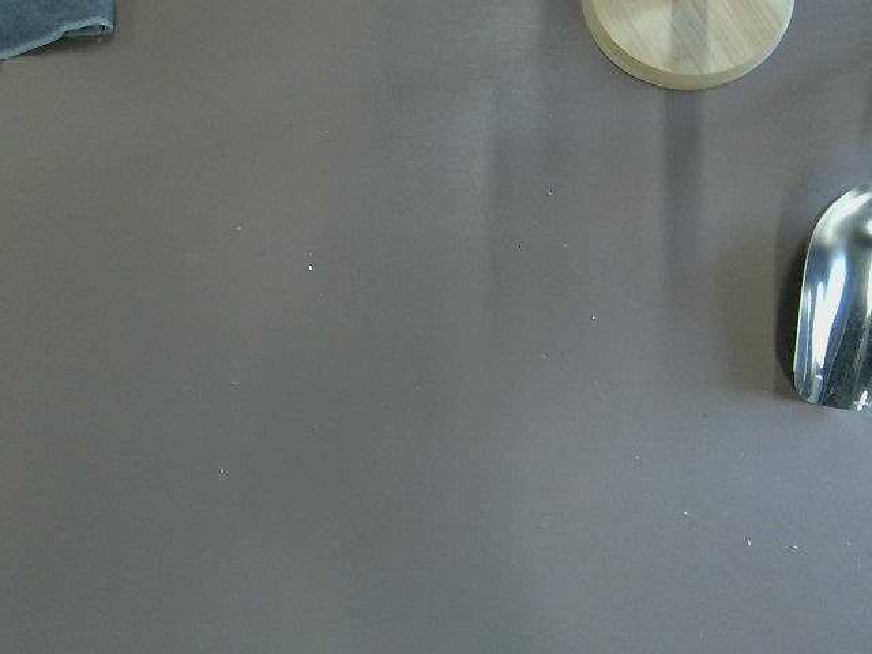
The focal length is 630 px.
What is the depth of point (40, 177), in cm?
47.3
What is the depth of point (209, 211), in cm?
46.1
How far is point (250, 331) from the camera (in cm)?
44.7
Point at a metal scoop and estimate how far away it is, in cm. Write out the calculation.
Position in the image: (834, 330)
Edge pixels: (832, 205), (832, 406)
Span in pixels = 406 − 205 = 201 px
Physical span ≈ 12.8 cm
Depth = focal length × physical span / span in pixels = 630 × 12.8 / 201 = 40.1 cm
